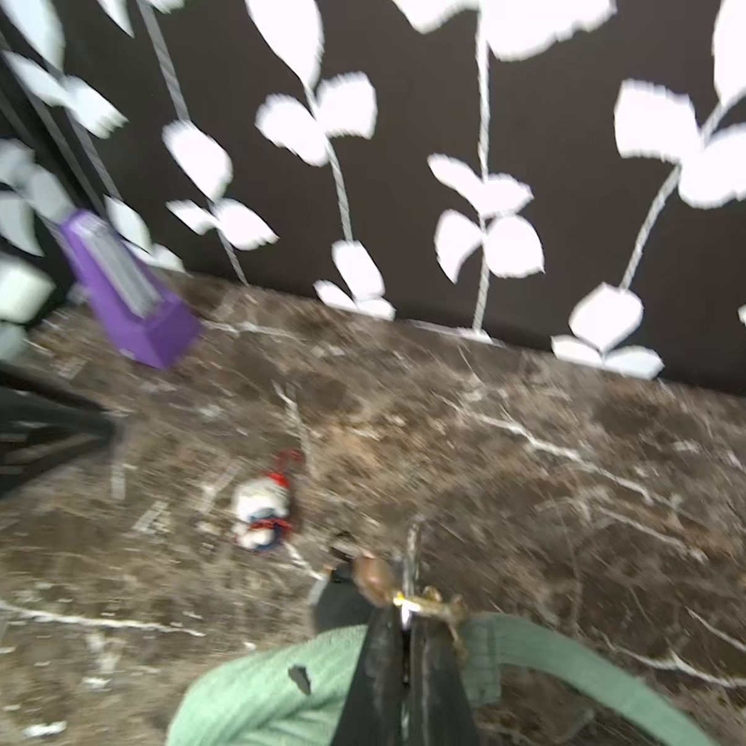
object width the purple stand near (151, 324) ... 94 mm
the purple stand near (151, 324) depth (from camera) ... 593 mm
